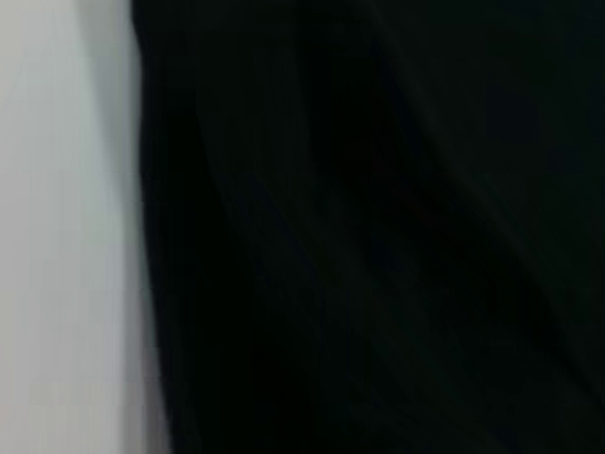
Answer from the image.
Q: What's the camera-distance offset of pixel (602, 132) beyond pixel (485, 303)?
A. 12 cm
B. 26 cm
A: A.
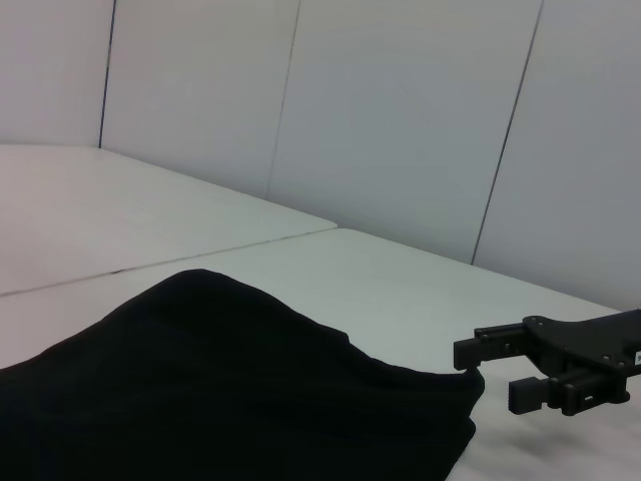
Q: What's the camera-distance offset of pixel (414, 58) beyond the black shirt at (230, 402)?
A. 281 cm
B. 160 cm
C. 92 cm
D. 53 cm
A: D.
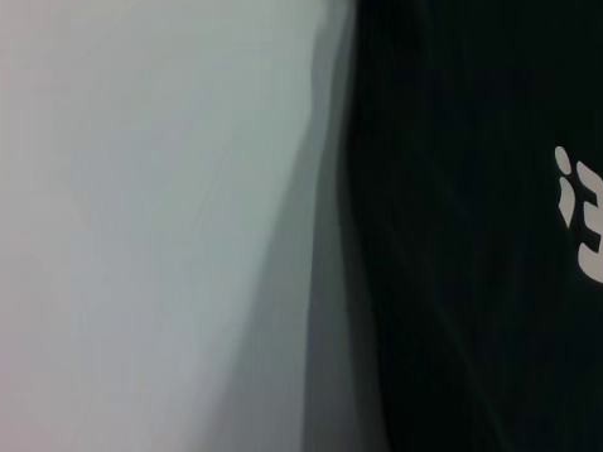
Q: What's the camera-distance offset of the shirt at (501, 99) beyond pixel (342, 298)?
A. 2 cm
B. 4 cm
C. 1 cm
D. 9 cm
A: D.
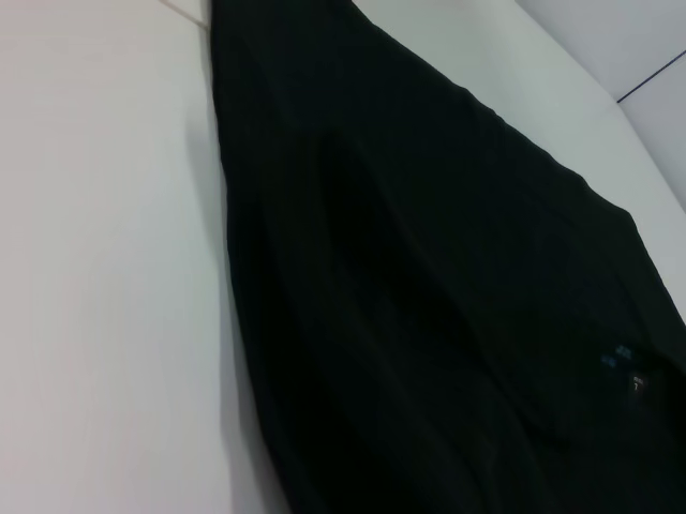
Q: What's the camera-distance offset of the label at (622, 359) beyond the shirt at (429, 301)?
A. 40 cm
B. 70 cm
C. 13 cm
D. 23 cm
A: C.
